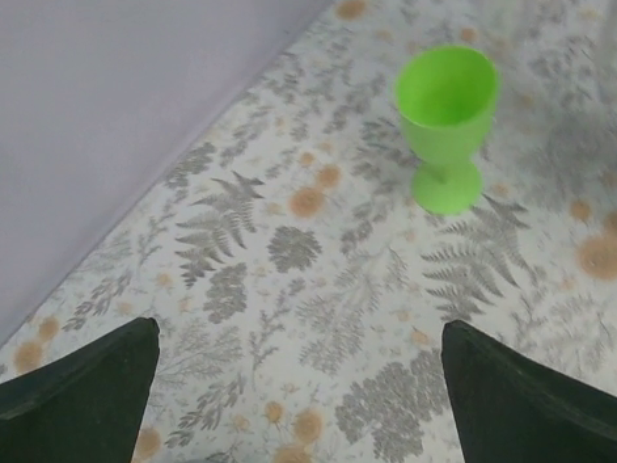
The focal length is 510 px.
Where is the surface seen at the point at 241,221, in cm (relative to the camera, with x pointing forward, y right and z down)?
(61.4, -8.0, -1.2)

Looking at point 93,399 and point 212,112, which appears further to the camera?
point 212,112

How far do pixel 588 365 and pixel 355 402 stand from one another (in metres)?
0.220

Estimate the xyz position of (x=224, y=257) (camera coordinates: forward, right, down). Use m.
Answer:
(0.599, -0.098, 0.031)

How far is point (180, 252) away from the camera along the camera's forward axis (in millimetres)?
617

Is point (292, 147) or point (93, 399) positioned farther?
point (292, 147)

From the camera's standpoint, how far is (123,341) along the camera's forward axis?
4.83 inches

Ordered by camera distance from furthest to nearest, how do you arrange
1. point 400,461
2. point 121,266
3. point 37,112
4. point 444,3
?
point 444,3 → point 121,266 → point 37,112 → point 400,461

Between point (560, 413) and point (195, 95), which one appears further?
point (195, 95)

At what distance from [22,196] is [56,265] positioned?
0.119 metres

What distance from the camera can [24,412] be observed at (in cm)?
8.0

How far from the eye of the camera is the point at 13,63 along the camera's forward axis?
47.1 centimetres

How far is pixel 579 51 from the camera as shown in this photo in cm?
59.7

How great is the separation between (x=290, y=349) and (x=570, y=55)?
46.3 cm

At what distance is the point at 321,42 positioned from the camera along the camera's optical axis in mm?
697

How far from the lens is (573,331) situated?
475 mm

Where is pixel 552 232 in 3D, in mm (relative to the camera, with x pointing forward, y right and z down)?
(518, 249, 2)

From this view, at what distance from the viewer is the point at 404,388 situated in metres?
0.490

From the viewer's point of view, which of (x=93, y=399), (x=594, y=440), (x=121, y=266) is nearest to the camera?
(x=594, y=440)

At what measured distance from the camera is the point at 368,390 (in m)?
0.498

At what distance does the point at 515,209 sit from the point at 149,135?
17.08 inches

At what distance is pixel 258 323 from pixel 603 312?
0.345 m

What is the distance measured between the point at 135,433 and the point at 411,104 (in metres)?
0.391
